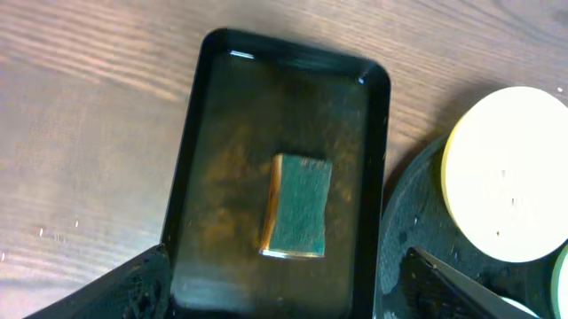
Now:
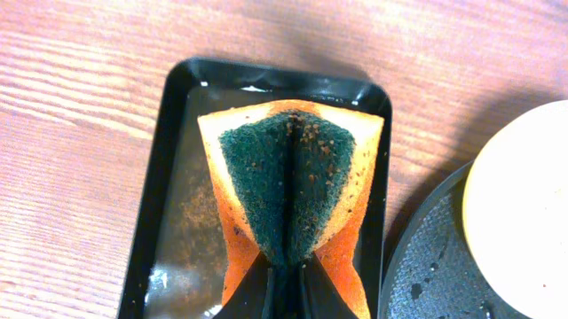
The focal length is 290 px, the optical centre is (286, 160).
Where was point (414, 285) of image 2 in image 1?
[401, 232]
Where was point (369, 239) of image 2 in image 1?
[370, 195]
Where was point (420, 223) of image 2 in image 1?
[406, 183]
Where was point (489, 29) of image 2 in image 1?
[462, 30]
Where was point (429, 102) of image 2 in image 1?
[415, 85]
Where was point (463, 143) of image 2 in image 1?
[440, 120]
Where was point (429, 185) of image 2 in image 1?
[413, 153]
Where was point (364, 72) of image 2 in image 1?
[363, 56]
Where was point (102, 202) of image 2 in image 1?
[130, 154]
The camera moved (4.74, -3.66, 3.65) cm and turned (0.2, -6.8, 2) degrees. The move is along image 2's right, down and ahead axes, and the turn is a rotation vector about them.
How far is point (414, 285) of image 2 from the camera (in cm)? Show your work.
In image 1: (401, 232)
Lens distortion: small
Without the rotation = (401, 232) rotated by (-0.2, 6.8, -2) degrees = (446, 232)
Disparity in y = 232 - 285 = -53 px
Pixels from centre = 232 - 160 = 72 px
Depth = (focal length * move down - pixels from centre * move ahead) / disparity = (290 * (-3.66) - 72 * 3.65) / (-53) = (-1061.4 - 262.8) / (-53) = -1324.2 / (-53) = 25.0 cm
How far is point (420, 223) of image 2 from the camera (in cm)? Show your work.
In image 1: (406, 183)
Lens distortion: small
Without the rotation = (406, 183) rotated by (-0.2, 6.8, -2) degrees = (449, 180)
Disparity in y = 180 - 223 = -43 px
Pixels from centre = 180 - 160 = 20 px
Depth = (focal length * move down - pixels from centre * move ahead) / disparity = (290 * (-3.66) - 20 * 3.65) / (-43) = (-1061.4 - 73) / (-43) = -1134.4 / (-43) = 26.4 cm
